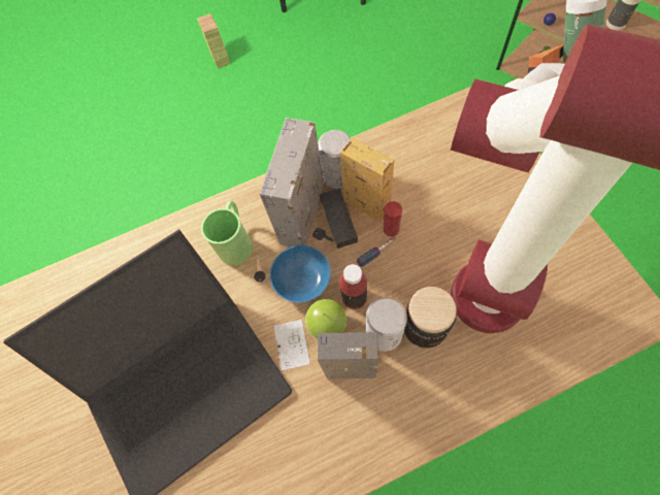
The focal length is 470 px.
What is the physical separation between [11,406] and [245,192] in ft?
1.97

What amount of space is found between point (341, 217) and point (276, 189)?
207mm

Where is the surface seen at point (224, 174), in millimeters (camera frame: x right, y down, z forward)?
(-426, -293, 1880)

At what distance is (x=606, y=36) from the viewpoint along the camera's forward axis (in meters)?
0.39

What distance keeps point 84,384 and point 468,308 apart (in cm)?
69.7

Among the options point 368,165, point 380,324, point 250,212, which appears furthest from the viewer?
point 250,212

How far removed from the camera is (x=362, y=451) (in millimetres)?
788

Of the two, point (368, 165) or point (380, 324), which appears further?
point (368, 165)

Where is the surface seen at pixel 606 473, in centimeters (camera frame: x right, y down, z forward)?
(80.4, 65.7, 135.3)

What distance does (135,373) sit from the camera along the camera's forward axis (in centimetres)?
85.8

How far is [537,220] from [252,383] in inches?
21.71

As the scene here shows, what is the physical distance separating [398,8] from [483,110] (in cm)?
184.4

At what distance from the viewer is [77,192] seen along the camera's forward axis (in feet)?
6.22

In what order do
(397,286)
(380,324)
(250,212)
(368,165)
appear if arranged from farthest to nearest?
(250,212) → (397,286) → (368,165) → (380,324)

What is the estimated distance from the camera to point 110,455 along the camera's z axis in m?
0.81

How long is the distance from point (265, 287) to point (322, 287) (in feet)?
0.38

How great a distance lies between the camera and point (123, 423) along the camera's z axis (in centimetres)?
82.2

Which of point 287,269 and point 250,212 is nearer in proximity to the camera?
point 287,269

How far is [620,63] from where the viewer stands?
38.1cm

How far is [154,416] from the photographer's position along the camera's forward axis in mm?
824

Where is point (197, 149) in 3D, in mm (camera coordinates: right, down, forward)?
(-552, -411, 1942)

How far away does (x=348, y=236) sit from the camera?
3.044 ft
